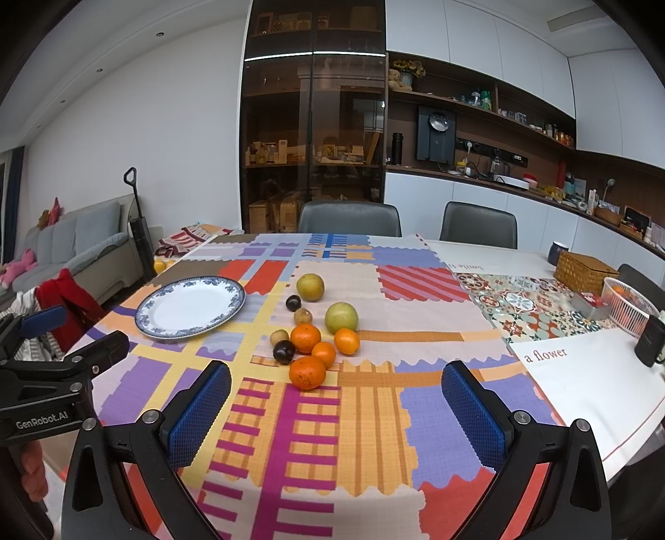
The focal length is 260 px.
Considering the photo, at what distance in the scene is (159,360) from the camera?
0.952 feet

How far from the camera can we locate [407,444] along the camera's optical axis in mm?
211

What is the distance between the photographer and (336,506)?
15.4 centimetres

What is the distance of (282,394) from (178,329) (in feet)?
0.699

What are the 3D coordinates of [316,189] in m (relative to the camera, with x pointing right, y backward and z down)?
(-0.116, -1.409, -0.563)

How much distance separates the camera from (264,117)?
4.199ft

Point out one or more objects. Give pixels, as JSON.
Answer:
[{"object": "pink mesh basket", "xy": [630, 305]}]

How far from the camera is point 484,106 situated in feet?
3.843

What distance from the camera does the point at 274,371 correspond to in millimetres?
298

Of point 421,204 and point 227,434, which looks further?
point 421,204

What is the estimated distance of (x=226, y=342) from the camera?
34.0 cm

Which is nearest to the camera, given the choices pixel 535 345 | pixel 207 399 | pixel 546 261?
pixel 207 399

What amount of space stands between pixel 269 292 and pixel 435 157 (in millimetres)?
1526

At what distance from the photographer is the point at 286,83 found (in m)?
1.122

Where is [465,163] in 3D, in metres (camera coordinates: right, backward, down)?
(0.887, -1.459, -0.850)

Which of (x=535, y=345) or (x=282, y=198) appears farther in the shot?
(x=282, y=198)

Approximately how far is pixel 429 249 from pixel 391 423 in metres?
0.622

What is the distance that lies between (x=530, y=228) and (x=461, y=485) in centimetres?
169.8
